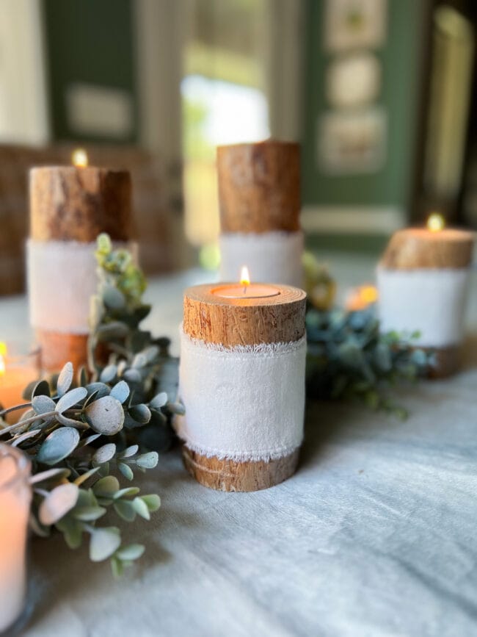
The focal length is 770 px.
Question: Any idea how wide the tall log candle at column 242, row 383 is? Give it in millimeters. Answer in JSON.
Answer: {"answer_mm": 68}

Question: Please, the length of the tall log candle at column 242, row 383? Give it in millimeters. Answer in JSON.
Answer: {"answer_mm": 112}

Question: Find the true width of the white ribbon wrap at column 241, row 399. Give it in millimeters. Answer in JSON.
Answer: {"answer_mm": 68}

